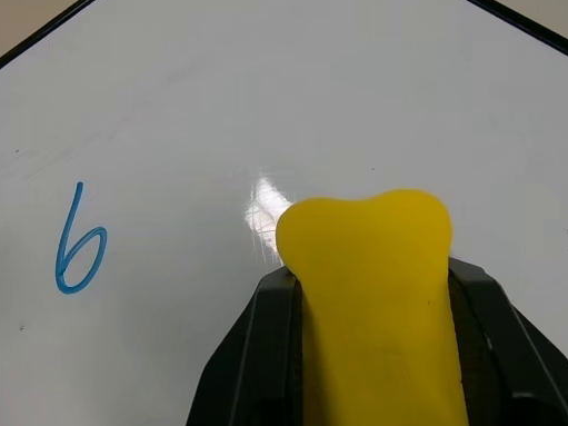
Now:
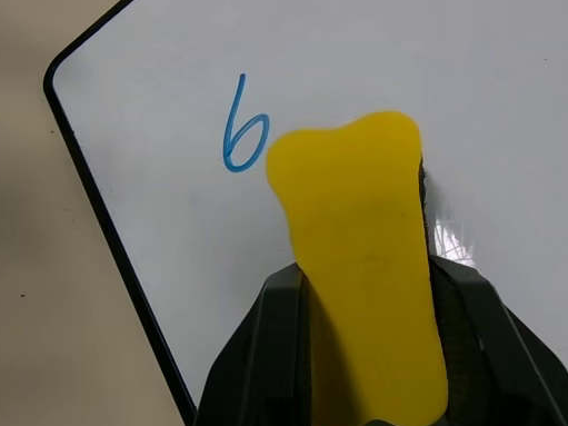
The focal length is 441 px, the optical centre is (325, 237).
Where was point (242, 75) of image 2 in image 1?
[80, 183]
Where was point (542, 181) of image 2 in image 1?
hidden
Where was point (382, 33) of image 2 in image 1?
[224, 139]
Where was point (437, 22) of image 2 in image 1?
[275, 128]
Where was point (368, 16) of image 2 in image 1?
[210, 121]
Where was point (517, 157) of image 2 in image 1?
hidden
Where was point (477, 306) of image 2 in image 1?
on the gripper
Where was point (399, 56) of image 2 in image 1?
[240, 161]
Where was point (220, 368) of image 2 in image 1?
on the gripper
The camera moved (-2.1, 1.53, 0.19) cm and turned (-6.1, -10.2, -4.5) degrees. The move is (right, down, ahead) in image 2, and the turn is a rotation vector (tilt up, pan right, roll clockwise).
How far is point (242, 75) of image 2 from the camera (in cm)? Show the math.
In image 1: (80, 183)
Lens distortion: small
Without the rotation = (80, 183) rotated by (6.1, 10.2, 4.5) degrees = (177, 125)
Parallax in x = 177 - 242 = -65 px
Pixels from centre = 177 - 325 = -148 px
Depth = (focal length * move right - pixels from centre * move ahead) / parallax = (441 * (-2.1) - (-148) * 0.19) / (-65) = (-926.1 - (-28.12)) / (-65) = -897.98 / (-65) = 13.8 cm
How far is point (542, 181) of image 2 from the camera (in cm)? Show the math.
In image 1: hidden, so can't triangulate
Depth ~ 10.7 cm
